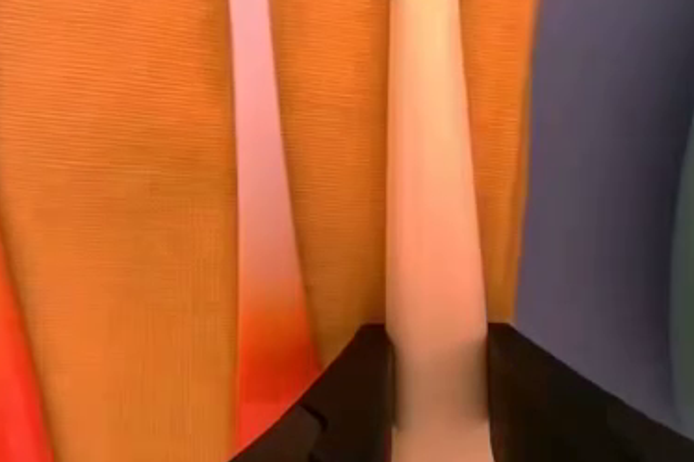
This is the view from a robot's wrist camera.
> In this image, how far are the gripper's fingertips from the pale utensil handle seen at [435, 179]? (Unit: cm)
About 3.2 centimetres
